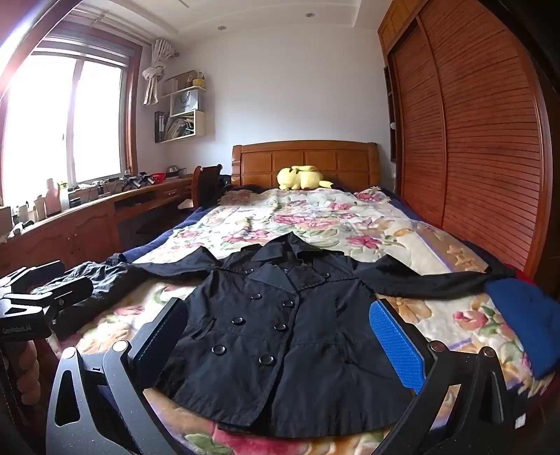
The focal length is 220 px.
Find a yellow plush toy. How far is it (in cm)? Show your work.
Location: (296, 177)
Opposite edges: (277, 177), (322, 177)
Apparent span = 322 - 277 = 45 px
True span ~ 36.9 cm
Depth = focal length * true span / apparent span = 220 * 36.9 / 45 = 180.4 cm
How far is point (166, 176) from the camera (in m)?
2.043
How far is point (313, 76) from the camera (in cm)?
165.6
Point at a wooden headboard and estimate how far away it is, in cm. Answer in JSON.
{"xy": [350, 165], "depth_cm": 181.3}
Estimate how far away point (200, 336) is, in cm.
36.8
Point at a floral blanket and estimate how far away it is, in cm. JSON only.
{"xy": [362, 225], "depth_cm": 99.0}
